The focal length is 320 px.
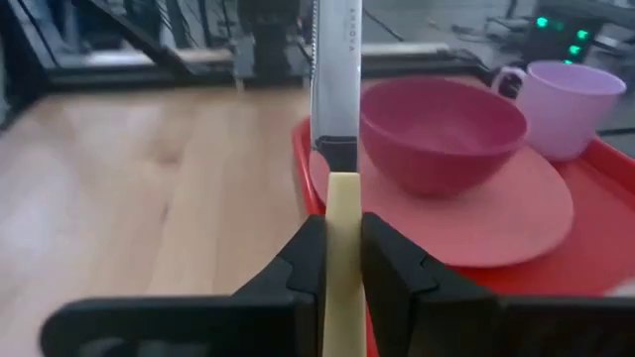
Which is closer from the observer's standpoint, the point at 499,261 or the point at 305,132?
the point at 499,261

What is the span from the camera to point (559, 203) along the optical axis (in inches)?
11.22

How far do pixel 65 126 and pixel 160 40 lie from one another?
0.580 feet

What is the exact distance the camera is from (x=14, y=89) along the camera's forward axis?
43.9 centimetres

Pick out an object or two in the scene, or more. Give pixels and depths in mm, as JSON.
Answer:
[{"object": "plate", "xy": [516, 212], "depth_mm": 289}, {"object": "red tray", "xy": [605, 212], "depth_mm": 308}, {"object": "yellow-handled knife", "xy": [337, 90], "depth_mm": 113}]

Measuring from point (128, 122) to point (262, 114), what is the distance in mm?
173

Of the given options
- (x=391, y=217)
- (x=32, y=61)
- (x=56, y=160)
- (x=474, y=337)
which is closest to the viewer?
(x=474, y=337)

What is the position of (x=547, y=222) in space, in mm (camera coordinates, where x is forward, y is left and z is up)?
(271, -197, -38)

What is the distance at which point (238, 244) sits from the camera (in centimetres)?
26.9

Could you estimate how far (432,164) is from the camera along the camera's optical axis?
0.810 ft

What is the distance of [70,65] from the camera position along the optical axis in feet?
1.629

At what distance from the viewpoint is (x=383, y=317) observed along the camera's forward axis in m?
0.083

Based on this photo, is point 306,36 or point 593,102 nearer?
point 593,102

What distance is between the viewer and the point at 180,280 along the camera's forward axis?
0.241m

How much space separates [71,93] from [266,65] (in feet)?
0.969

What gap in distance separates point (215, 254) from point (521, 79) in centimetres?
39.1

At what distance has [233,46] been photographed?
60.4 centimetres

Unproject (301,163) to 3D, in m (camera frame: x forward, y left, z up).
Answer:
(0.326, 0.015, 0.015)
